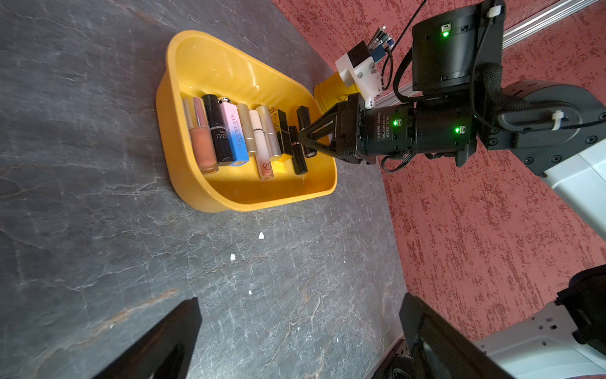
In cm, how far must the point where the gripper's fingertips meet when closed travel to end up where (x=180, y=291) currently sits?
14.9

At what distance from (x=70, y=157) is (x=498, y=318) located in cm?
93.1

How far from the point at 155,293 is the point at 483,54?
34.5 cm

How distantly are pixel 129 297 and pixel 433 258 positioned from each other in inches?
32.03

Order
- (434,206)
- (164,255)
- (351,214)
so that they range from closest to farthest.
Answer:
1. (164,255)
2. (351,214)
3. (434,206)

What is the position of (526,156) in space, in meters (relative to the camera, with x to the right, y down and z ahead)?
(0.198, -0.026, 0.186)

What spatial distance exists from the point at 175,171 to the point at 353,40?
0.641m

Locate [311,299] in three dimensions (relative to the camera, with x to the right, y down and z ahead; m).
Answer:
(0.016, 0.158, 0.322)

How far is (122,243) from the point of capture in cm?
16.8

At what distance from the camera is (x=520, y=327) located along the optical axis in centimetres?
29.9

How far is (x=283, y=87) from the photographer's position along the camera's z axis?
309 millimetres

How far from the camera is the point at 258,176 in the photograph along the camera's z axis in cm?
29.6

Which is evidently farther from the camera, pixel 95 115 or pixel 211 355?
pixel 211 355

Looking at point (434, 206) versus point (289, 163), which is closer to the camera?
point (289, 163)

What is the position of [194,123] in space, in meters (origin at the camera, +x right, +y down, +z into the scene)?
(-0.109, -0.062, 0.218)

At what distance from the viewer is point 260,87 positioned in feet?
0.944

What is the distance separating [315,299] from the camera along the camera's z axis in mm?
330

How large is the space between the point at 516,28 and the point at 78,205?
103.4cm

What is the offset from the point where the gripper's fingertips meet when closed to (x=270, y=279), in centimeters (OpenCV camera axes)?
(-3.9, 5.9, 17.7)

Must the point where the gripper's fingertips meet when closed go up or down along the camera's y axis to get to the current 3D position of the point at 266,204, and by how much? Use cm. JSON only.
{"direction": "up", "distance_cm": 3.6}

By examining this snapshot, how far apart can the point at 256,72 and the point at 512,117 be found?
0.850 ft

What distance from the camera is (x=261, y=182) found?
0.975 feet

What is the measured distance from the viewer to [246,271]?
248 mm

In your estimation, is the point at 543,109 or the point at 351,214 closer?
the point at 543,109

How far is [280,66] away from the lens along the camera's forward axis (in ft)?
1.387

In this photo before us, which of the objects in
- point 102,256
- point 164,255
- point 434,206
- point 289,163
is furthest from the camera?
point 434,206

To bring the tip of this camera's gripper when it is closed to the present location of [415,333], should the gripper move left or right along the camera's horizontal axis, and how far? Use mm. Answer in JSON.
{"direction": "right", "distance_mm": 46}
